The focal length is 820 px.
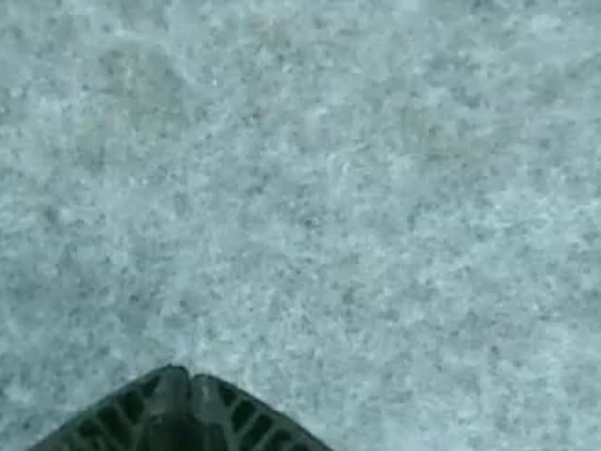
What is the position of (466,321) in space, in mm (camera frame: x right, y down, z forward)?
(27, 16, 139)

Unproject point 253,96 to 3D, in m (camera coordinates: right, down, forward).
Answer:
(-0.008, -0.022, 0.142)

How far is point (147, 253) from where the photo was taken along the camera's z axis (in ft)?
0.447

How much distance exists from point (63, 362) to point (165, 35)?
0.190ft

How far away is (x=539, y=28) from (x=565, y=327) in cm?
5.1

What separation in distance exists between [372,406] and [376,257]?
0.96 inches

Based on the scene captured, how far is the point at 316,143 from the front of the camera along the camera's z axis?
0.141 m

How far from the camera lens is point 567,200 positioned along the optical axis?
0.468 ft

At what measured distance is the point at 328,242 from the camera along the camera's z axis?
0.139 m

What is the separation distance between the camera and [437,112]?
144mm

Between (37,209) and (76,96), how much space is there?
0.067 feet

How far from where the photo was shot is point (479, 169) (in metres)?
0.143

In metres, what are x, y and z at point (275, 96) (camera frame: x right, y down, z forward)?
(-0.004, -0.022, 0.142)

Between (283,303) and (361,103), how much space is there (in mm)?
37

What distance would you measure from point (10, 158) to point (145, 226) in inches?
1.02

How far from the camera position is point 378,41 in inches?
5.70

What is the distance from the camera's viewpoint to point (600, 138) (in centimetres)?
14.4

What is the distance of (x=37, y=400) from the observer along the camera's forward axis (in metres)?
0.131
